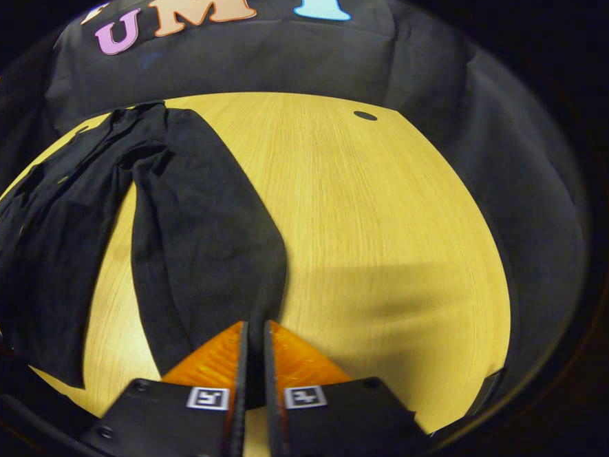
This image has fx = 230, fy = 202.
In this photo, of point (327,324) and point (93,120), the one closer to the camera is point (327,324).
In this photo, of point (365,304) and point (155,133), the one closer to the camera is point (365,304).
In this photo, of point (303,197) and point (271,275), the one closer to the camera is point (271,275).
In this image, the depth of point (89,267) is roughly 13.3 centimetres.
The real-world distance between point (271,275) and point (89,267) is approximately 17.0 centimetres.
